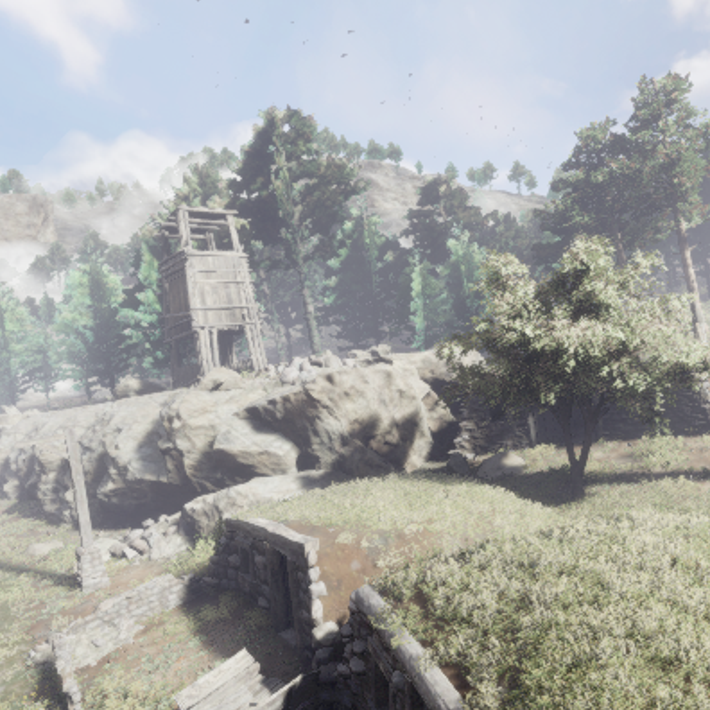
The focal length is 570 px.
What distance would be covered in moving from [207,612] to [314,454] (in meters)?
7.01

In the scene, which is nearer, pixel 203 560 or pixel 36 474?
pixel 203 560

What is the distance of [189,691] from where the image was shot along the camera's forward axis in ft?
34.5

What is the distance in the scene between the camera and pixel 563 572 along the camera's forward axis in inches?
317

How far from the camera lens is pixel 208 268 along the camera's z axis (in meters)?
30.3

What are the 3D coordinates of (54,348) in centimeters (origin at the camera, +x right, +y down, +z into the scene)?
(-2741, -57, 5828)

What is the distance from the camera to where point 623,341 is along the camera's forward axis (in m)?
14.0

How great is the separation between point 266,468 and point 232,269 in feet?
43.3

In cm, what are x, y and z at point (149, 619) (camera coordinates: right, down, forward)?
(-515, 682, 1577)

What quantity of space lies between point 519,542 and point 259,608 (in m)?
8.05

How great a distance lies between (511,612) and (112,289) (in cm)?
4854

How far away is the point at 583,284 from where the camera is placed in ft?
48.5

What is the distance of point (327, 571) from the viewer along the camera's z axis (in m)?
11.8

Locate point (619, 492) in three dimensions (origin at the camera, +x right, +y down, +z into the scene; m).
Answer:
(7.62, 3.96, 15.59)

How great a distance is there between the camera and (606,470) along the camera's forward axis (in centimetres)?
1720

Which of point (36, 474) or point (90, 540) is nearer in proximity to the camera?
point (90, 540)

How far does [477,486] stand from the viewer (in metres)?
15.7

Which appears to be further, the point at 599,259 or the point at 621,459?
the point at 621,459

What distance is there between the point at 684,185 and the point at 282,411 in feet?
80.0

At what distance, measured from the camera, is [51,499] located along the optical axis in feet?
89.4

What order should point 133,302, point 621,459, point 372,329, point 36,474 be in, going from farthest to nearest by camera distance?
point 372,329, point 133,302, point 36,474, point 621,459

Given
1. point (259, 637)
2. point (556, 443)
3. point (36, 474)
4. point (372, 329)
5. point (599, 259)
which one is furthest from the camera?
point (372, 329)

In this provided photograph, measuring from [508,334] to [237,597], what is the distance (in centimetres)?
1014
